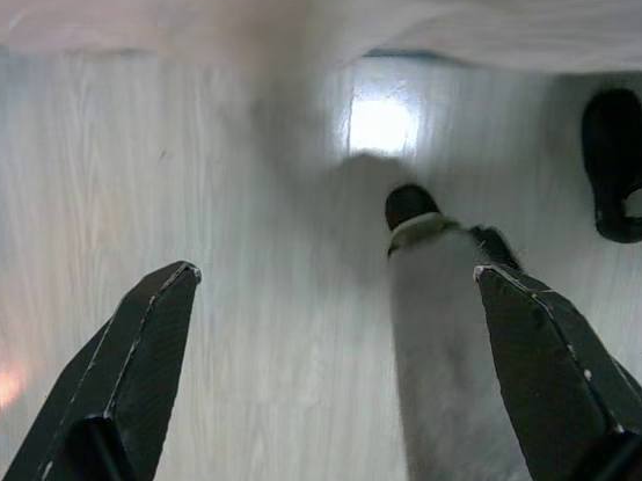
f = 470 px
Which object has the greater depth, the spot at pixel (551, 184) or the spot at pixel (181, 275)? Reply in plain English.
Probably the spot at pixel (551, 184).
Tell me which of the spot at pixel (155, 403) and the spot at pixel (267, 291) is more distant from the lens. Reply in plain English.
The spot at pixel (267, 291) sits farther back.
Roughly how far is the spot at pixel (551, 184) from the spot at pixel (591, 334) in the actual scene (m)? Reply in plain English.
Approximately 0.571 m.
Does the camera see the spot at pixel (311, 265) at a greater distance than the spot at pixel (591, 334)? True or false?
true
Is the spot at pixel (63, 103) in excess of 0.3 m from the lens? True or false?
true
Please give distance of the spot at pixel (181, 275) from the spot at pixel (311, 265). Give it in m. Reply in plain English.
Close to 0.536 m.
how far apart the spot at pixel (267, 291) and the spot at pixel (155, 403)
Give it in m. Reply in plain English.
0.570 m or so.
